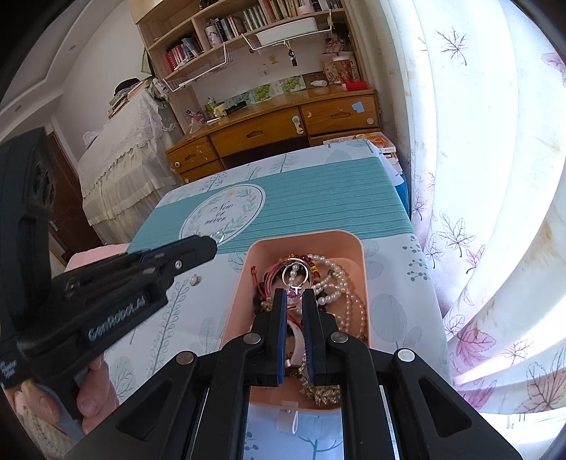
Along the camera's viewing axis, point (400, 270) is nine inches out.
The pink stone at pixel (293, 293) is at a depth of nine inches.
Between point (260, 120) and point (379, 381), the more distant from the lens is point (260, 120).
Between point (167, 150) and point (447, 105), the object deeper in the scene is point (167, 150).
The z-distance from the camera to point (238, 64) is forty-two inches.
